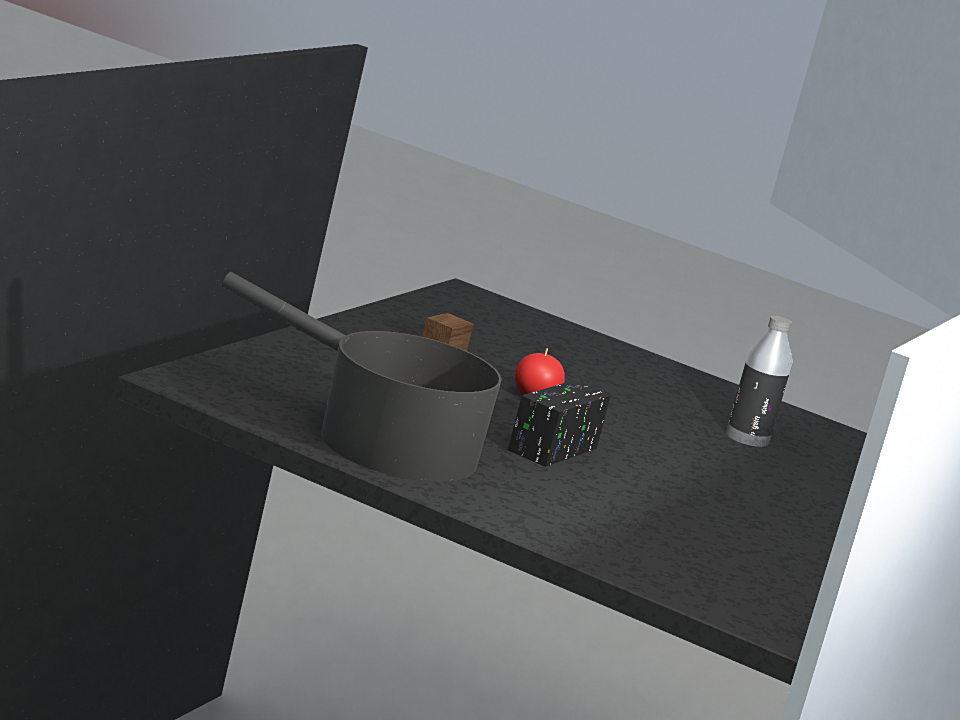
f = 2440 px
Looking at this photo, is the bottle near 762,386 or the pot near 392,409 farther from where the picture was taken?
the bottle
Looking at this photo, is point 281,511 or the box near 558,422 farther from where the picture was taken?
point 281,511
How far is the block near 448,330 from where the picture was taken?
334 centimeters
Tell me the distance between the camera and point 464,469.
291 centimeters
Checking: how far is point 295,323 from my camera right now?
296 centimeters
